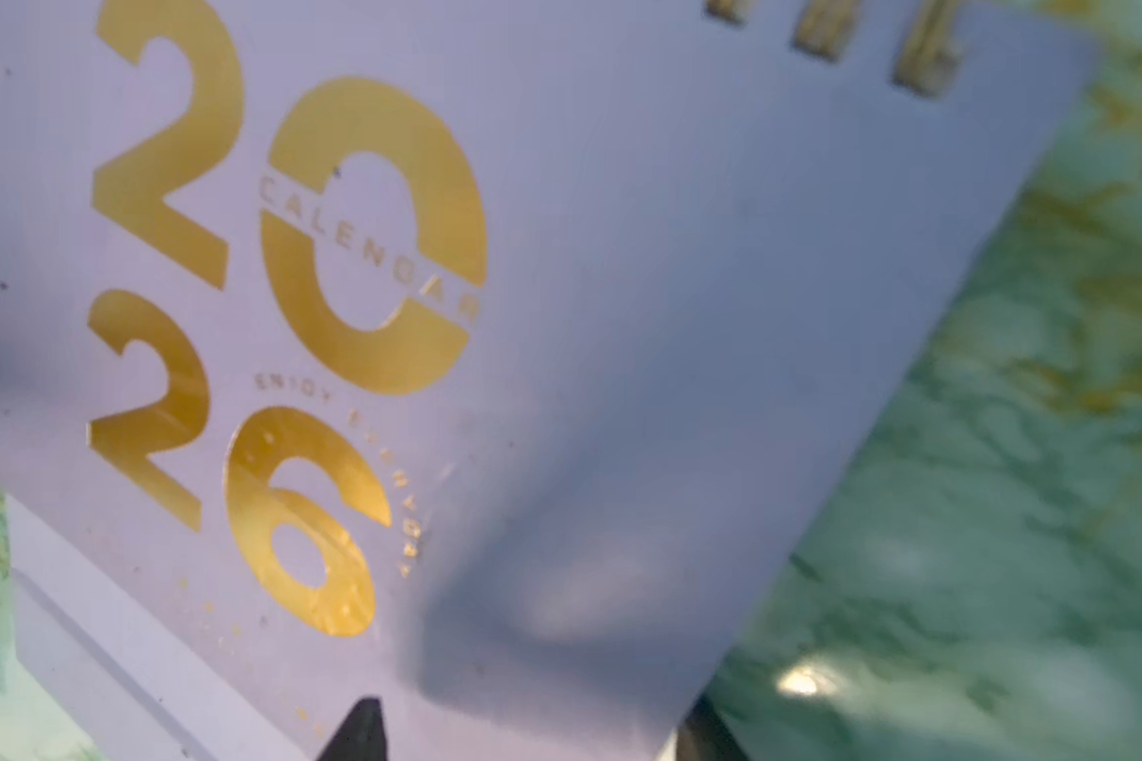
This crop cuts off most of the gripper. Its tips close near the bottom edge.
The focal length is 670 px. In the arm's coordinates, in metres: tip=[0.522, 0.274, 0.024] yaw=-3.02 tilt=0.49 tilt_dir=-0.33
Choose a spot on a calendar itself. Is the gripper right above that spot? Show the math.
Calendar itself: pixel (479, 188)
Where the gripper would land: (530, 715)
Offset right in the image ≈ -0.003 m
Offset up in the image ≈ 0.071 m
Image right, in the arm's axes = (cos(yaw), sin(yaw)) = (cos(-3.02), sin(-3.02)) = (-0.993, -0.121)
Image up, in the arm's axes = (-sin(yaw), cos(yaw)) = (0.121, -0.993)
Move = offset right · image right + offset up · image up = -0.003 · (-0.993, -0.121) + 0.071 · (0.121, -0.993) = (0.012, -0.070) m
New position = tip + move = (0.522, 0.274) + (0.012, -0.070) = (0.534, 0.204) m
Distance to move = √(0.012² + (-0.070)²) = 0.071 m
Lined up (within 0.02 m)? 0.071 ≥ 0.02, so no
